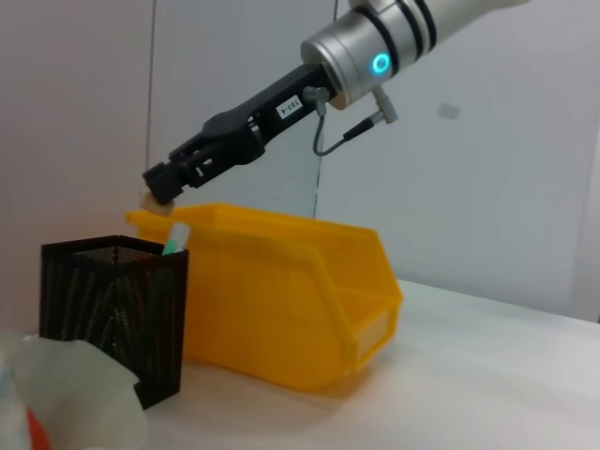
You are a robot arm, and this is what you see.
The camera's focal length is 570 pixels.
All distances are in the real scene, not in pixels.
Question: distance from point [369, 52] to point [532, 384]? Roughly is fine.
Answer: 34 cm

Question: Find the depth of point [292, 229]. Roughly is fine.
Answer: 57 cm

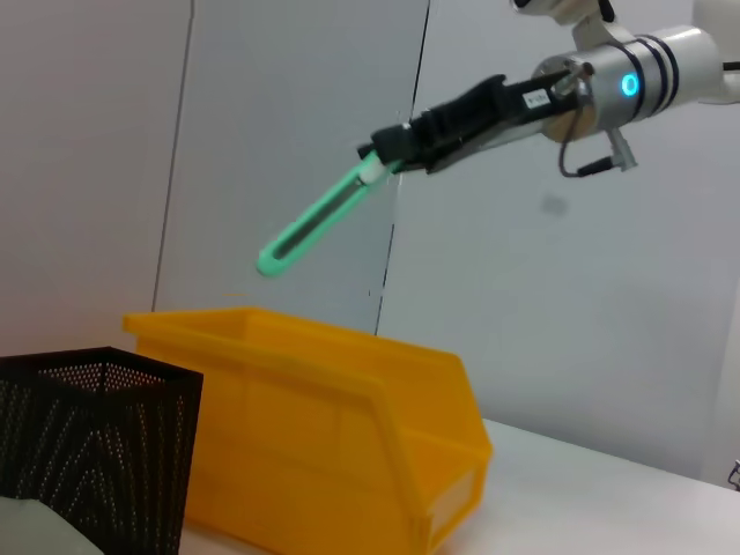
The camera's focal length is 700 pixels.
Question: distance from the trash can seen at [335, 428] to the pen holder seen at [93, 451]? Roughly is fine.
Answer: 13 cm

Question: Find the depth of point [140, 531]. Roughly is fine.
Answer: 35 cm

